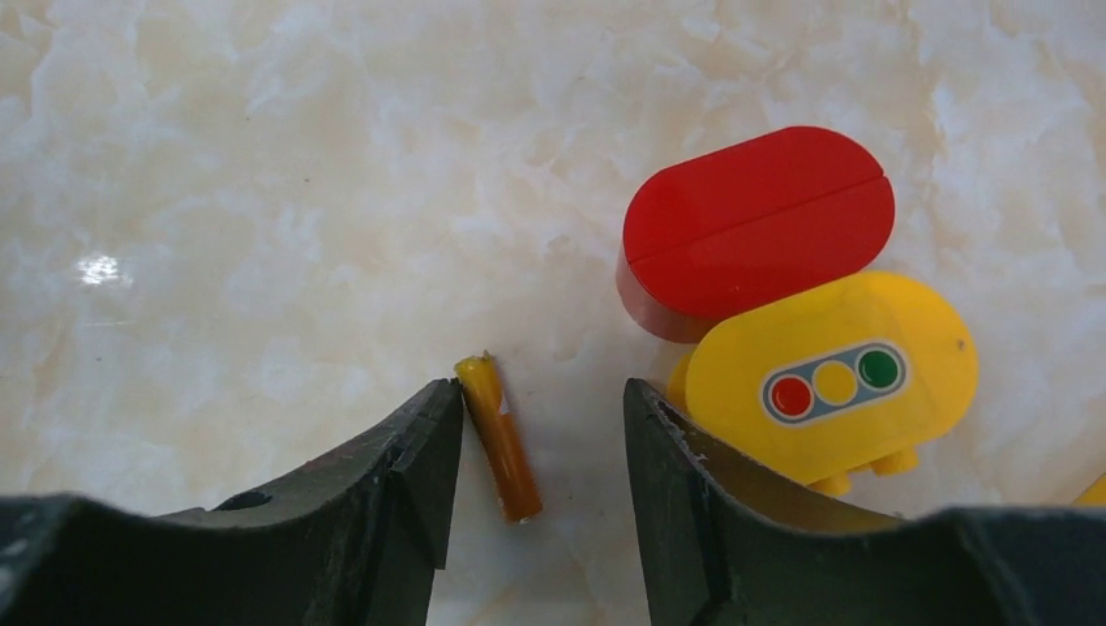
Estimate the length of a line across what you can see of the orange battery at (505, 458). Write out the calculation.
Physical span ≈ 4.2 cm
Opposite edges: (472, 358), (526, 520)
Span in pixels = √((526 − 472)² + (520 − 358)²) = 171 px
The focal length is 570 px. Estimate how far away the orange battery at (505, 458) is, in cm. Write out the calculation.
Depth = focal length × physical span / span in pixels = 570 × 4.2 / 171 = 14.0 cm
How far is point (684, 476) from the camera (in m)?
0.085
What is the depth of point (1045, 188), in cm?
15.4
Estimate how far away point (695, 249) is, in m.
0.123
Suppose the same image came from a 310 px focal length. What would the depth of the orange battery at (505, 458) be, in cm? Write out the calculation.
Depth = focal length × physical span / span in pixels = 310 × 4.2 / 171 = 7.6 cm
